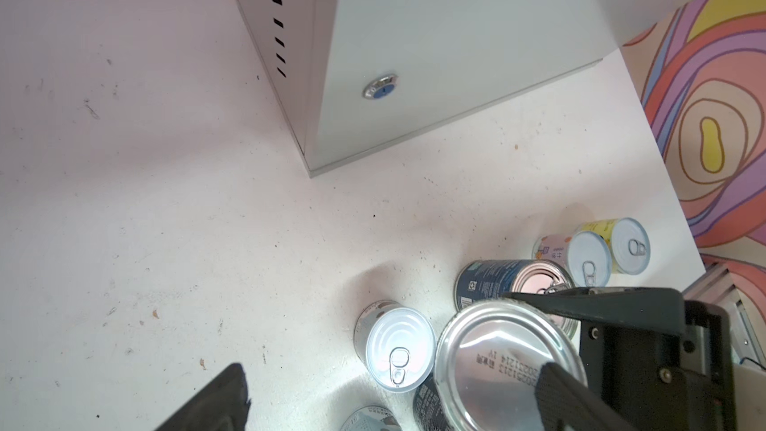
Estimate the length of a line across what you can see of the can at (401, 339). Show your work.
Physical span ≈ 7.5 cm
Endpoints: (364, 365), (428, 322)
Span in pixels = sqrt((428 - 364)^2 + (365 - 322)^2) = 77 px
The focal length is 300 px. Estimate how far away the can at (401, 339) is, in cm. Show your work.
Depth = focal length * physical span / span in pixels = 300 * 7.5 / 77 = 29.2 cm
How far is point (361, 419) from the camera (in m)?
0.31
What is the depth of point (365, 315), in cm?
32.9
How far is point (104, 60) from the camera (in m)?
0.31
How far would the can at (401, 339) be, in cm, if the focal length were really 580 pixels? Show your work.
Depth = focal length * physical span / span in pixels = 580 * 7.5 / 77 = 56.5 cm
